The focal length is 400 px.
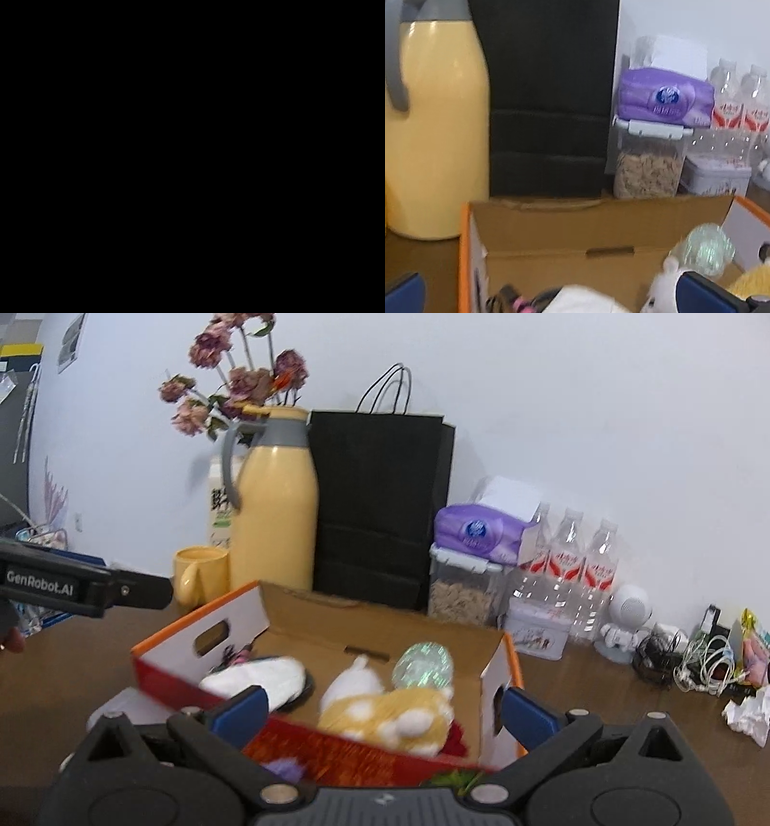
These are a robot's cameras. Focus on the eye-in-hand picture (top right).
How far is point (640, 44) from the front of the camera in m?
0.610

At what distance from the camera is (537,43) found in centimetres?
52.7

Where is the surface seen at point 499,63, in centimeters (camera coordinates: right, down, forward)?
(-10.8, -13.1, 53.3)

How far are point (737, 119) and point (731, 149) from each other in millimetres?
56

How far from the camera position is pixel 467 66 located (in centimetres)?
41.2

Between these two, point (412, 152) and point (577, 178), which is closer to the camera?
point (412, 152)

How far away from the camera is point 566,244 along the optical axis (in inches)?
17.00

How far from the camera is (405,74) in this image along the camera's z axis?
373mm

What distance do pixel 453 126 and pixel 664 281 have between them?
0.269 metres

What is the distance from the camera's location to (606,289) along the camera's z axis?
383 millimetres

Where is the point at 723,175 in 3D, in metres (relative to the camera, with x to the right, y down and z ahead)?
(0.229, 0.027, 0.590)

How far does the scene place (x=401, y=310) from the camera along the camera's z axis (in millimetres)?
111

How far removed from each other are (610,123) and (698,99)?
133 millimetres

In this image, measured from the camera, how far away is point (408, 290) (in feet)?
0.386

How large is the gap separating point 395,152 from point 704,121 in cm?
40.7

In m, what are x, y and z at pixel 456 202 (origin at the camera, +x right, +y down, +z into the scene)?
(-0.139, 0.052, 0.437)

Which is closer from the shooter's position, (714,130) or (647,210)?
(647,210)

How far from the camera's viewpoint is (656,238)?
458 millimetres

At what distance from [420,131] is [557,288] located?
0.215 meters

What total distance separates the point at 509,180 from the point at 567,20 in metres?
0.246

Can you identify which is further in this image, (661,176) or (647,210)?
(661,176)

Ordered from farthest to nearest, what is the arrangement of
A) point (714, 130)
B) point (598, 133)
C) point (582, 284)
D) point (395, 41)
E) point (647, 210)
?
point (714, 130) > point (598, 133) > point (647, 210) > point (582, 284) > point (395, 41)

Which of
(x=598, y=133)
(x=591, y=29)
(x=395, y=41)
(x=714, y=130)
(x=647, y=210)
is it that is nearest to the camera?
(x=395, y=41)
